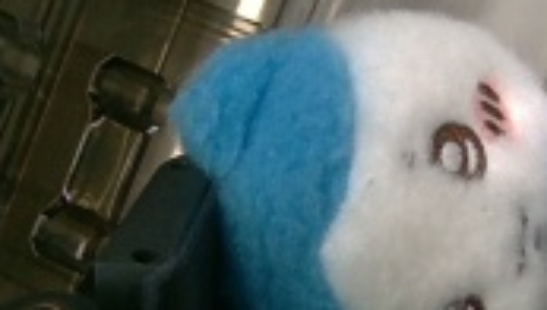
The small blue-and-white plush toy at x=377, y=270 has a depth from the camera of 70 mm.
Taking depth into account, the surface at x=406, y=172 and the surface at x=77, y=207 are 64 mm apart.
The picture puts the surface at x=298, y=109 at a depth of 76 mm.
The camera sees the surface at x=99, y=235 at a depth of 113 mm.
